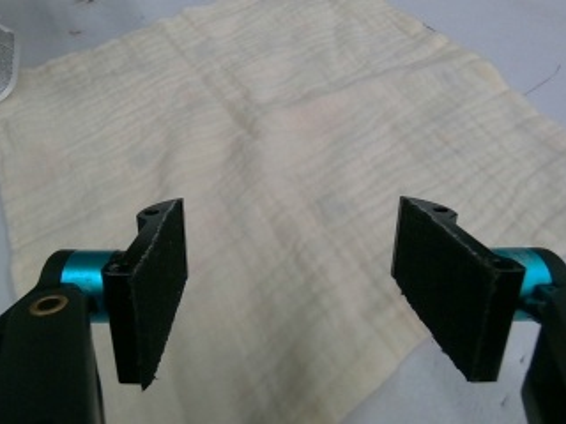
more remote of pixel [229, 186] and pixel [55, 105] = pixel [55, 105]
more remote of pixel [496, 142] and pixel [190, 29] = pixel [190, 29]
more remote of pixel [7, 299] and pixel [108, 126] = pixel [108, 126]
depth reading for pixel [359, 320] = 6.3 inches
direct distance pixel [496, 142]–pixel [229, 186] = 5.8 inches
